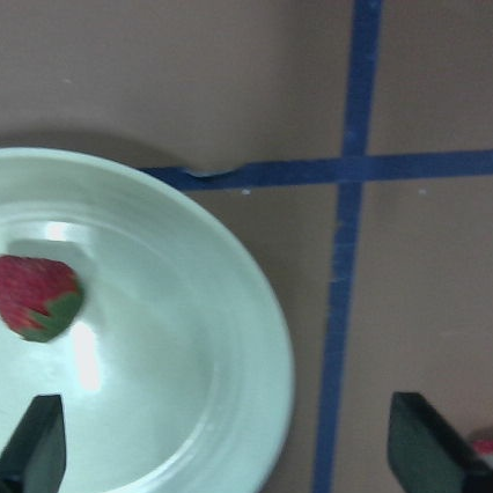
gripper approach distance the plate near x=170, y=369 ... 67 mm.
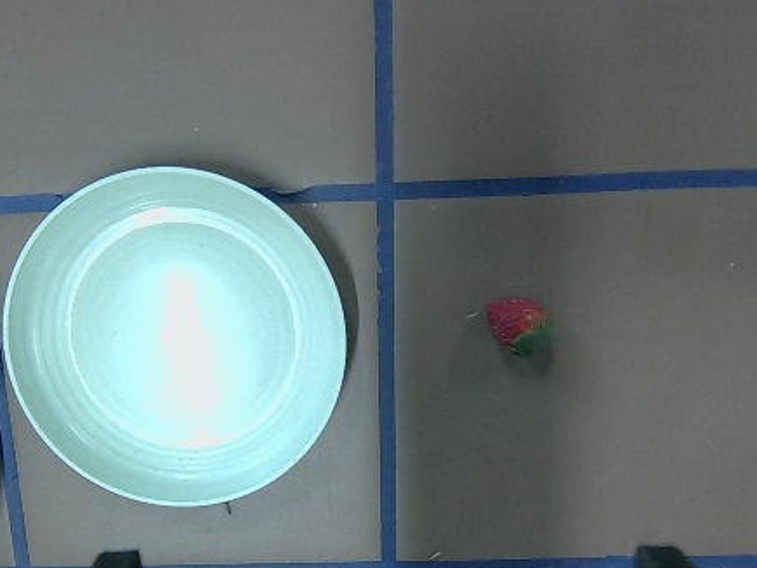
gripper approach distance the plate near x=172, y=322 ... 322 mm.
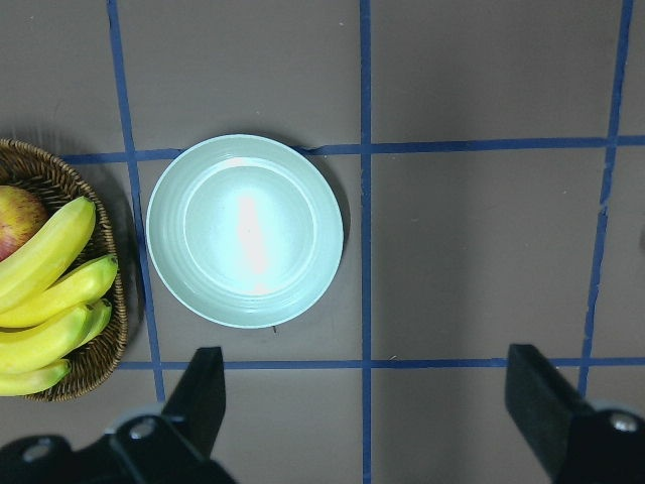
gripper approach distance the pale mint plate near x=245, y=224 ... 326 mm.
